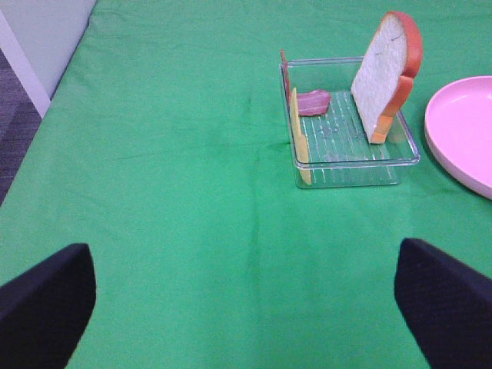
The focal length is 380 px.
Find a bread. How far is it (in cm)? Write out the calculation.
Pixel: (383, 81)
Edge pixels: (363, 127), (411, 17)
Size in pixels = √((411 - 363)² + (127 - 17)²) = 120 px
Real size ≈ 13.6 cm
Depth = focal length × real size / size in pixels = 380 × 13.6 / 120 = 43.1 cm
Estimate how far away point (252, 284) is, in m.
0.369
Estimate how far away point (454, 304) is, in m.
0.092
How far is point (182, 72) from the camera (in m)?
0.587
